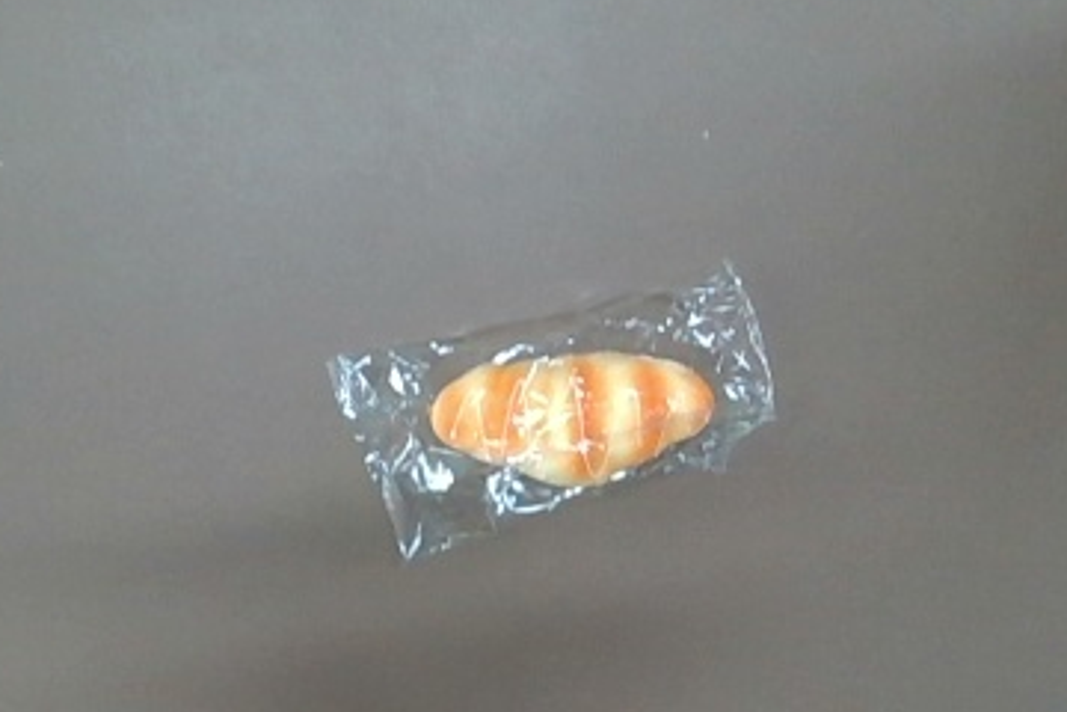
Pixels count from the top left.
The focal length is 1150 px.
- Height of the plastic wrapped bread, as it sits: 1.0 inches.
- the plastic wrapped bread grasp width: 3.5 inches.
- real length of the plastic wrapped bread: 8.0 inches.
